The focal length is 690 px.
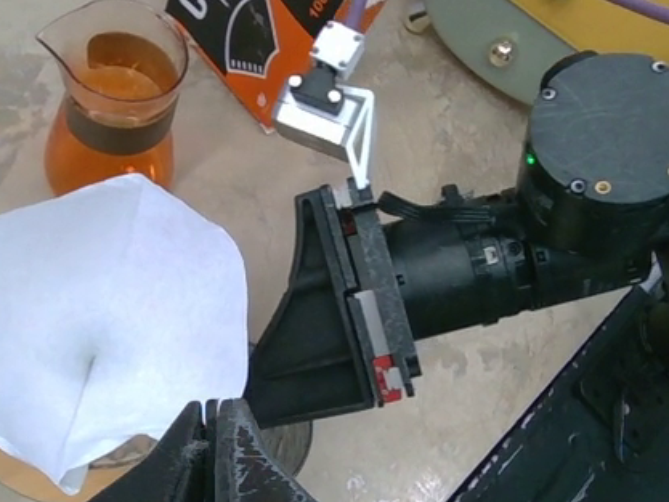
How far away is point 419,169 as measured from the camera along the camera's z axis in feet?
1.92

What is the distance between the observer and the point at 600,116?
239 millimetres

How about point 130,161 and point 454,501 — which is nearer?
point 130,161

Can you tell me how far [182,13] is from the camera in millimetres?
545

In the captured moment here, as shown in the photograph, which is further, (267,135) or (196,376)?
(267,135)

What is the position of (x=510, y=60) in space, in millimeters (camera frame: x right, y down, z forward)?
(142, -156, 598)

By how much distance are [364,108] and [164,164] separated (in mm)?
187

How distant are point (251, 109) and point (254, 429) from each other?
44.1 cm

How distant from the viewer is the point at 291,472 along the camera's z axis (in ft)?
1.44

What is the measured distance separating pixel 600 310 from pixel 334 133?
1.185 feet

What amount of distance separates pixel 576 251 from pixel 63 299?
0.20 metres

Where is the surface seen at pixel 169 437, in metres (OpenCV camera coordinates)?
(-0.030, 0.034, 0.121)

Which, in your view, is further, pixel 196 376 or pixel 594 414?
pixel 594 414

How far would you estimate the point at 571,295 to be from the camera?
311 mm

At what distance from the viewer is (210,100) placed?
54.2 cm

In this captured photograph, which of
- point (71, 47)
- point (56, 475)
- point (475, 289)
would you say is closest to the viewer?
point (56, 475)

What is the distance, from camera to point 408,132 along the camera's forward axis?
59.9cm

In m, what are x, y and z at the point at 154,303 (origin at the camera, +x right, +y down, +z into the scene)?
(-0.072, 0.021, 0.268)

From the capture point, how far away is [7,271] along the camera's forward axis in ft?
0.75

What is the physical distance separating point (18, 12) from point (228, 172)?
204 millimetres

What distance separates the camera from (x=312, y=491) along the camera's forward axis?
44.1 centimetres

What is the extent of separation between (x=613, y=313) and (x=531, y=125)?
1.301 feet

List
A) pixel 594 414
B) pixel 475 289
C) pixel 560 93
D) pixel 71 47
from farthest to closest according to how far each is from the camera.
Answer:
pixel 594 414
pixel 71 47
pixel 475 289
pixel 560 93
